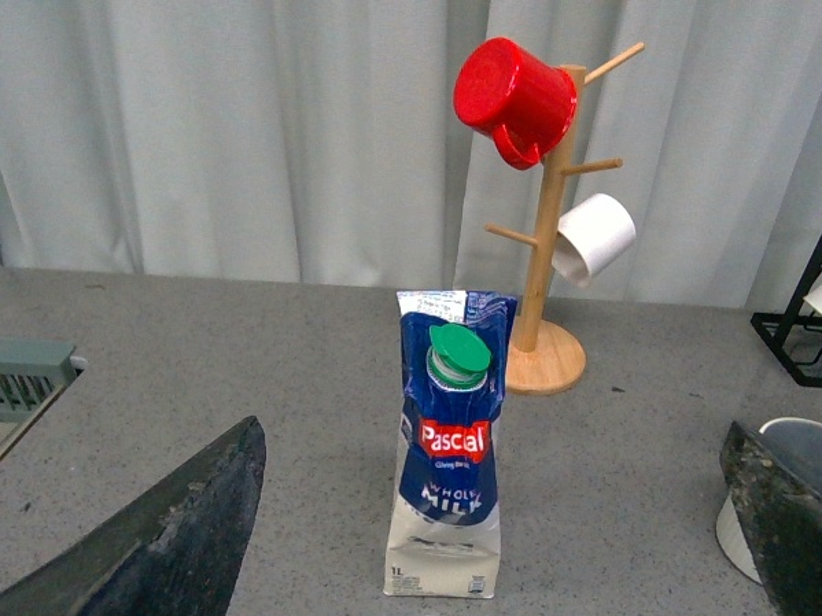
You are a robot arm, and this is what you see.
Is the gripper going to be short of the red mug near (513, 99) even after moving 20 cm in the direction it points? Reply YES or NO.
YES
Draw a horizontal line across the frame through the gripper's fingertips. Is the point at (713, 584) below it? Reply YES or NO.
YES
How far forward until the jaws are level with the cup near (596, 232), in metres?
0.412 m
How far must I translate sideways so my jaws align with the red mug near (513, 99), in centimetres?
4.3 cm right
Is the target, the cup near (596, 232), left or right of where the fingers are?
Right
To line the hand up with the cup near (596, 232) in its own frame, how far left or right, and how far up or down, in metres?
0.137 m right and 0.103 m down
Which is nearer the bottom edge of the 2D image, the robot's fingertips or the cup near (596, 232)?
The robot's fingertips
